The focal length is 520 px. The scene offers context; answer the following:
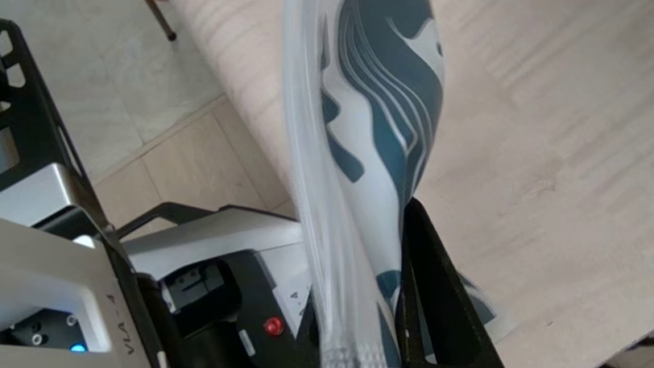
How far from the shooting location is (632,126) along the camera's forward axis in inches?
10.51

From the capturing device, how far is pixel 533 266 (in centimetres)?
25.5

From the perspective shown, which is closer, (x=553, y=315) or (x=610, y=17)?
(x=553, y=315)

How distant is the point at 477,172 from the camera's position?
0.28m

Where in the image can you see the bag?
(371, 90)

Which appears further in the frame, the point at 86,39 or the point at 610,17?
the point at 86,39

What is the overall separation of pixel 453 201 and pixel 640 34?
0.14 meters

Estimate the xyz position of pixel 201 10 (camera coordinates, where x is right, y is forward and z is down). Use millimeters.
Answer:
(-84, 356, -116)

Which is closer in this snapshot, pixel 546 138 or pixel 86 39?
pixel 546 138

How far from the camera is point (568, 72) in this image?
284 millimetres

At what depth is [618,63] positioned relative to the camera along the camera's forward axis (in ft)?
0.92

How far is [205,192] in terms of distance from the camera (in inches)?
46.72

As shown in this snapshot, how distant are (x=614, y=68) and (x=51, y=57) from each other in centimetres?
148.6

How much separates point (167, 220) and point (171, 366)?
44.5 cm

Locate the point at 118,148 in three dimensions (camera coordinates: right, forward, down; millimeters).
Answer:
(-510, 1282, -86)

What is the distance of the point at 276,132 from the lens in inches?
12.29

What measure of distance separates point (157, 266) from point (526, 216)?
735 millimetres

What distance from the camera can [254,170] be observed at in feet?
3.85
